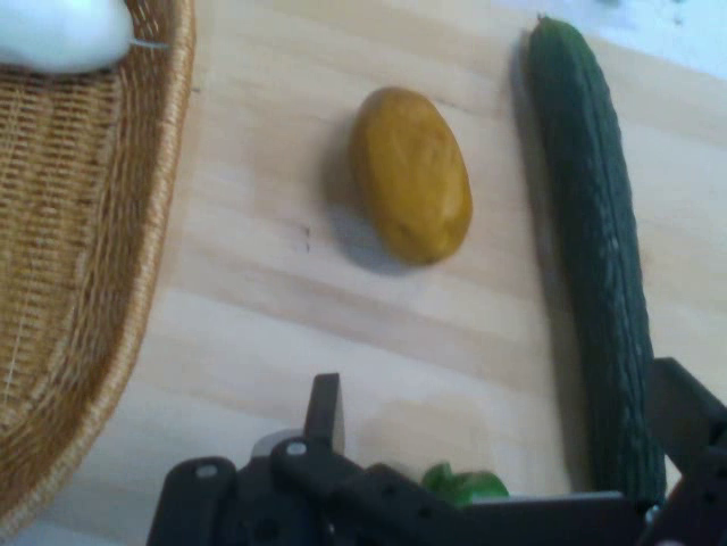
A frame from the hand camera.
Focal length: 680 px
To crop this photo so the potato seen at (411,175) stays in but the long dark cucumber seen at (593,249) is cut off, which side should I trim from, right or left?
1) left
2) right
2
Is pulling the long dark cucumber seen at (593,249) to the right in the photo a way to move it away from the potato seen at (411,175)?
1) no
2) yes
2
